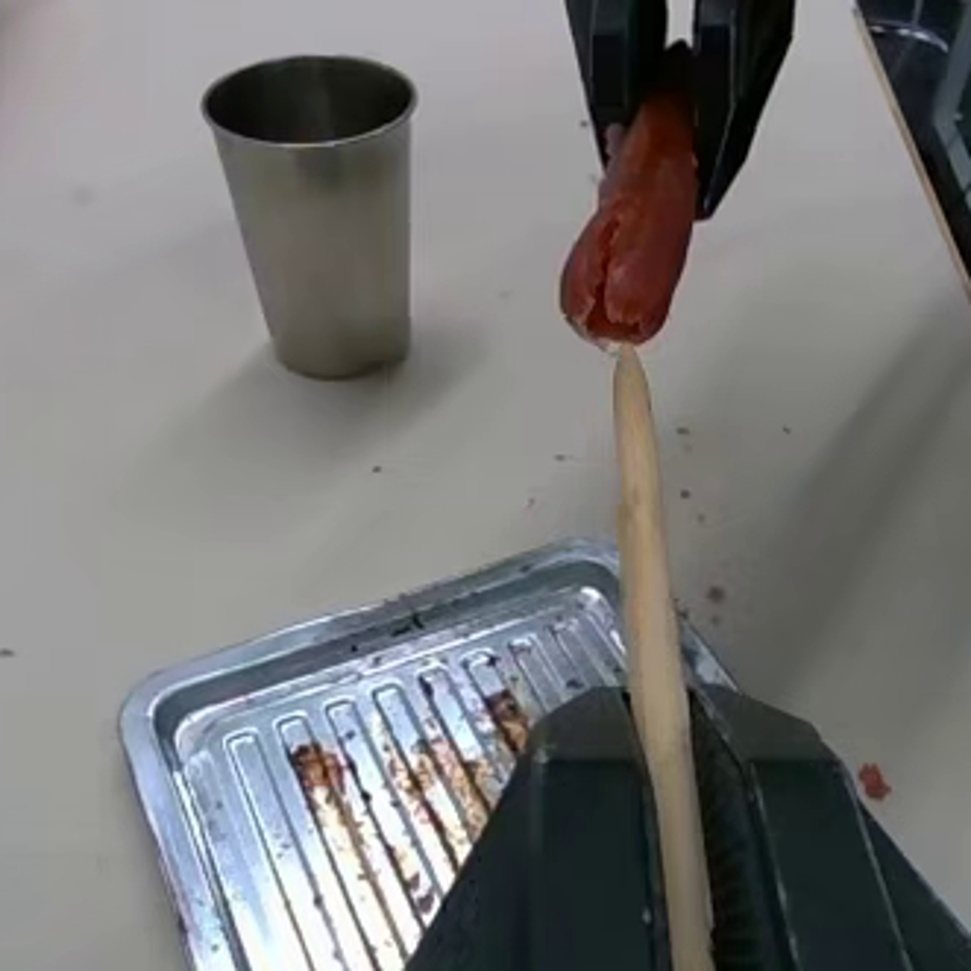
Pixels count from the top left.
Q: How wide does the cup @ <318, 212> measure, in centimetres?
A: About 5.2 cm.
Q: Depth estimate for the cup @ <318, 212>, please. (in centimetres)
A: About 33.9 cm.
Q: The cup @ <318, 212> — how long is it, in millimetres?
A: About 99 mm.
